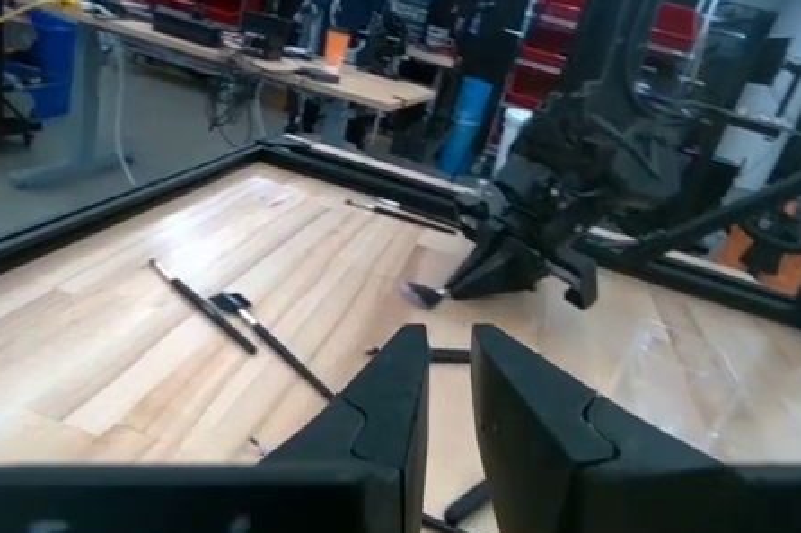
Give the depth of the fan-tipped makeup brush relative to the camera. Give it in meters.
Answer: Maybe 0.542 m.
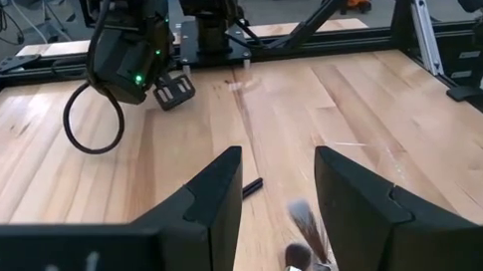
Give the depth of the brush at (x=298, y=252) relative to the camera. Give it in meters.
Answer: Maybe 0.278 m.
